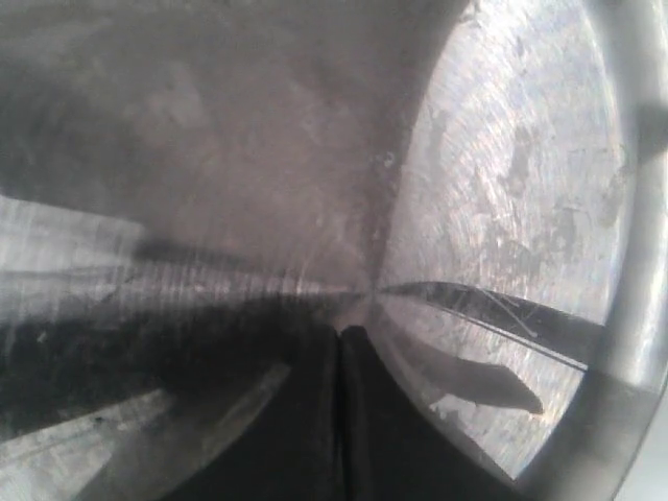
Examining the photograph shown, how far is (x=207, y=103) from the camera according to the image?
0.094 meters

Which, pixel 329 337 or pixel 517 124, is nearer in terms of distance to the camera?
pixel 329 337

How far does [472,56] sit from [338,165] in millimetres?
44

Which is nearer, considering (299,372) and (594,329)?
(299,372)

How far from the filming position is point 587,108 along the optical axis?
14.5cm

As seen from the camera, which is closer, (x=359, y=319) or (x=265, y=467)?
(x=265, y=467)

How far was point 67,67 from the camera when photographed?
82 millimetres

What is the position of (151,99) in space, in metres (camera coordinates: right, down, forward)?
(-0.031, -0.022, 0.089)

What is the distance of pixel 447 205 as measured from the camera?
0.125 metres

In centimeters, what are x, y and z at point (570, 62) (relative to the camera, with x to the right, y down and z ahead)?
(6.4, -4.4, 13.8)

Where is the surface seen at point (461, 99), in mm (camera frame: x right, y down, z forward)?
(31, -30, 122)

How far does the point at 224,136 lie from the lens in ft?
0.316

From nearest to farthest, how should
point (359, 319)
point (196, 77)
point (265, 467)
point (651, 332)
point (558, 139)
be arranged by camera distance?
point (265, 467), point (196, 77), point (359, 319), point (558, 139), point (651, 332)

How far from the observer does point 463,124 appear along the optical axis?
12.4cm

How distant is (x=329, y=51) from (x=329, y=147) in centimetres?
1.9

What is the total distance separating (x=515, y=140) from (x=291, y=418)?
0.091 meters

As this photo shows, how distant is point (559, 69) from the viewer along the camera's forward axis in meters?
0.137

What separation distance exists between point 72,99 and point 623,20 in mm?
144

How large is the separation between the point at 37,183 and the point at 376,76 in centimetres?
6.7

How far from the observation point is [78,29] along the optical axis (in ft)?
0.268

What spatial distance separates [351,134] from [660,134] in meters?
0.112

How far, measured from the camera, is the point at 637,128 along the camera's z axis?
157 mm

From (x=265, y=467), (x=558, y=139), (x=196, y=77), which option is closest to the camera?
(x=265, y=467)
